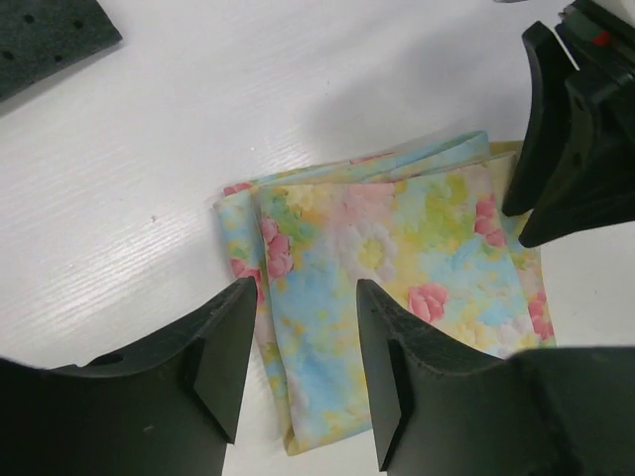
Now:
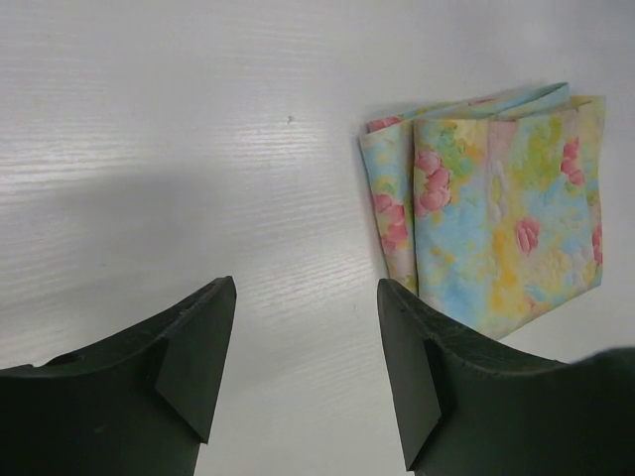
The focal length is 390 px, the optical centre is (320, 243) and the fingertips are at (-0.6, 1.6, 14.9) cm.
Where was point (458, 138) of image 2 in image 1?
[292, 204]
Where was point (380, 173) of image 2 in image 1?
[230, 238]
